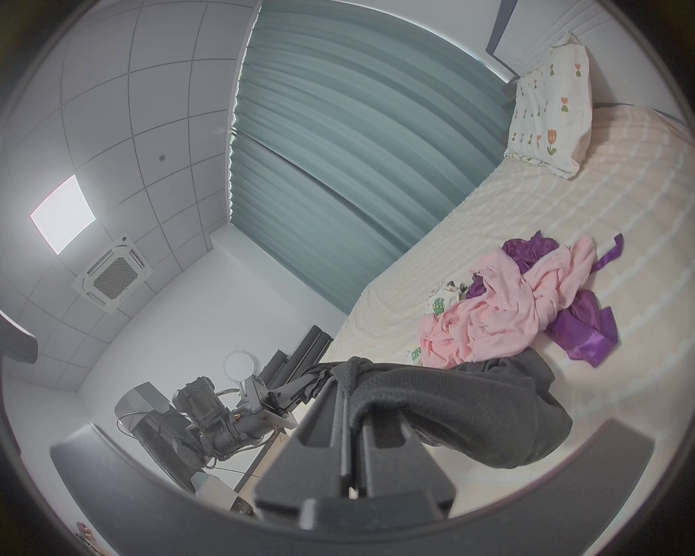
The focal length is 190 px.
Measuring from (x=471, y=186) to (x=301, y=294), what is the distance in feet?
8.851

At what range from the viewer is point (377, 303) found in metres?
1.191

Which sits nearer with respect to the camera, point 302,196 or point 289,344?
point 302,196

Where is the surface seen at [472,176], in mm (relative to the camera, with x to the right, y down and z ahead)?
(933, -756, 1124)

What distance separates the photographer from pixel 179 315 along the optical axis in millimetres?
2342

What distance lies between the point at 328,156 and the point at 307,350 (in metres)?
2.526

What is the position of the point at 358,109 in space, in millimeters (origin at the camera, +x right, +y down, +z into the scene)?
(89, -1321, 1153)

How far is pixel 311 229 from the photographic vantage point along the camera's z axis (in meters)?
2.276

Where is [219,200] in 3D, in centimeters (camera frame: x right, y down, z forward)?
(-202.0, -124.3, 250.3)

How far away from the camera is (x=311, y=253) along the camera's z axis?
8.495 feet

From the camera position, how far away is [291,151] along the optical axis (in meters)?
1.646

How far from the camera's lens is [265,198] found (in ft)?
7.431

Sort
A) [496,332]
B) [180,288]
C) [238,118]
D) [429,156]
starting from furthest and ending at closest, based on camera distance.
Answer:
[180,288]
[238,118]
[429,156]
[496,332]

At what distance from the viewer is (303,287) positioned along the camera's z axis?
10.182 feet

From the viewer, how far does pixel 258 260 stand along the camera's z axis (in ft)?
9.779

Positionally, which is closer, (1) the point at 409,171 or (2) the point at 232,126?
(1) the point at 409,171

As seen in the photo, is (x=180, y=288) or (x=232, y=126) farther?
(x=180, y=288)

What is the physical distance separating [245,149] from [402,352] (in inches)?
104.47

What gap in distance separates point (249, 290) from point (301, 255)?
1167mm

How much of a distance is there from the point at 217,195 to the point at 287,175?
1427mm

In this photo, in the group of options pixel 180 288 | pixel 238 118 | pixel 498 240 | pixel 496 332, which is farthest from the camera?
pixel 180 288

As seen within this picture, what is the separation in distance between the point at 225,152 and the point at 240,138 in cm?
36.6

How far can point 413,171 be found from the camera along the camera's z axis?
1.311m
